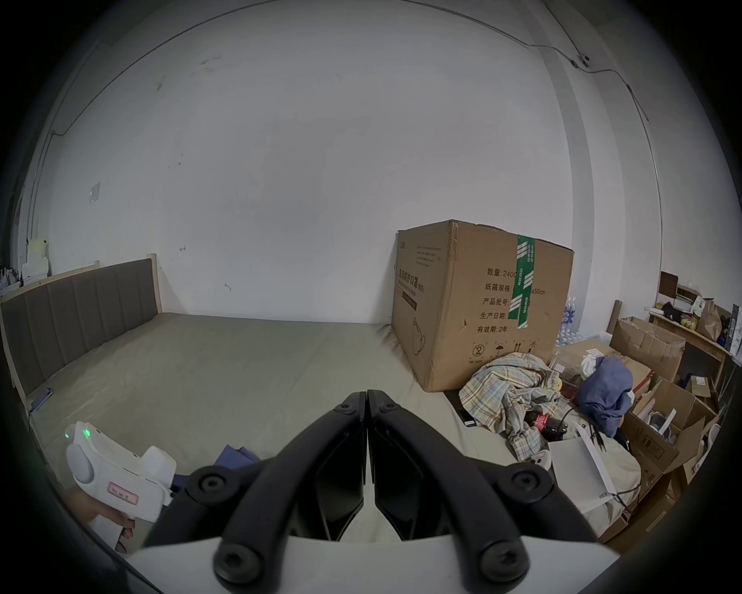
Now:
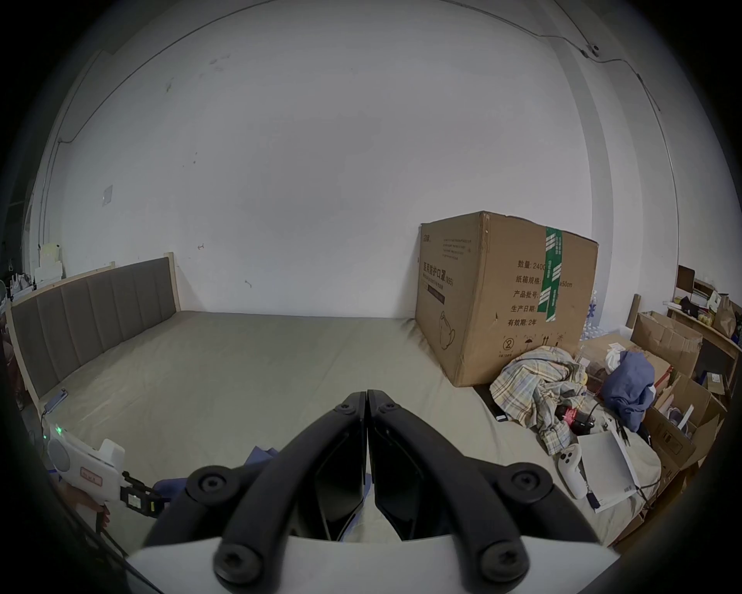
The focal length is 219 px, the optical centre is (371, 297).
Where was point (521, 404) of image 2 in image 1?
[489, 410]
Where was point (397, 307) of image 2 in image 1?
[374, 313]
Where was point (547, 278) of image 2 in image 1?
[518, 285]
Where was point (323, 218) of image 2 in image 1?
[302, 223]
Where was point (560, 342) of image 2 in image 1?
[533, 348]
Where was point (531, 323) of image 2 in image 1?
[502, 330]
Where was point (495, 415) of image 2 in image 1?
[464, 421]
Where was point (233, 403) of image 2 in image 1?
[208, 404]
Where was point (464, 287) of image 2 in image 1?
[434, 294]
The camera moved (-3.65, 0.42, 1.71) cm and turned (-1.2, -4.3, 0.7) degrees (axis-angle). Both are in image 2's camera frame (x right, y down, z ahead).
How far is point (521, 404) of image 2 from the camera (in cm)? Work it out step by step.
Match in image 1: (489, 410)
Lens distortion: too large to triangulate
Depth by eye ≈ 42.3 cm
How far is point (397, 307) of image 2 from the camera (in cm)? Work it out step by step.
Match in image 1: (374, 313)
Lens distortion: small
Corrected for the turn = (374, 313) rotated by (1.2, 4.3, -0.7) degrees = (391, 308)
Disparity in x = 391 - 397 = -6 px, too small to triangulate
Depth by eye ≈ 116.4 cm
